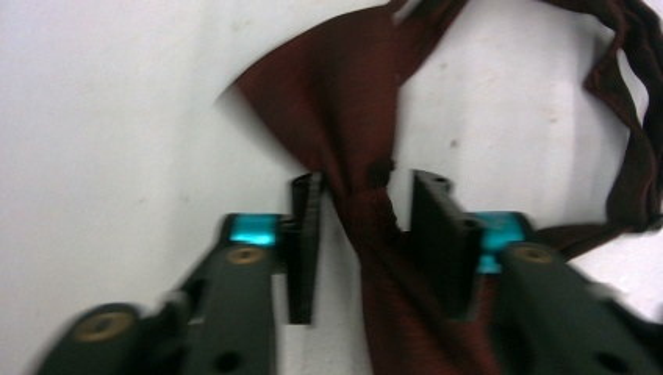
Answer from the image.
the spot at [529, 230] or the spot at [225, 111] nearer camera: the spot at [529, 230]
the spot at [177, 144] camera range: 4.5 inches
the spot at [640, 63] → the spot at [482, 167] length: 2.5 inches
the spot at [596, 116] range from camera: 4.6 inches
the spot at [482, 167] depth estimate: 4.5 inches
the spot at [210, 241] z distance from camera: 4.4 inches
